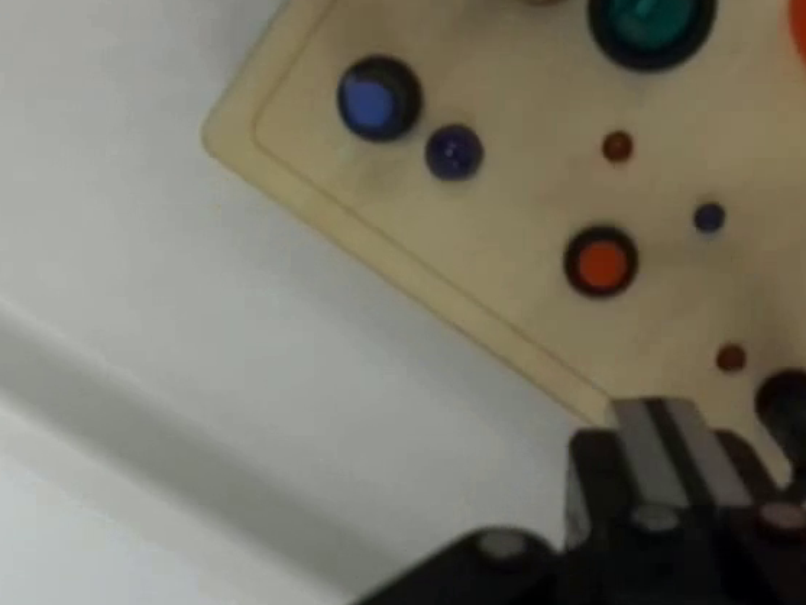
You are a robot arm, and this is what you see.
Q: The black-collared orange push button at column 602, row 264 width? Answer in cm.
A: 1.4 centimeters
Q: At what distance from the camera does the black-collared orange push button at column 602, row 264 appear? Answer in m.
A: 0.199 meters
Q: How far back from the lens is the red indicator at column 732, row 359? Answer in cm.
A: 20.8 centimeters
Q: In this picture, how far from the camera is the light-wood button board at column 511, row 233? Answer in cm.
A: 20.3 centimeters
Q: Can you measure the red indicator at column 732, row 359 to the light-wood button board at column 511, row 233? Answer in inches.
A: 2.0 inches
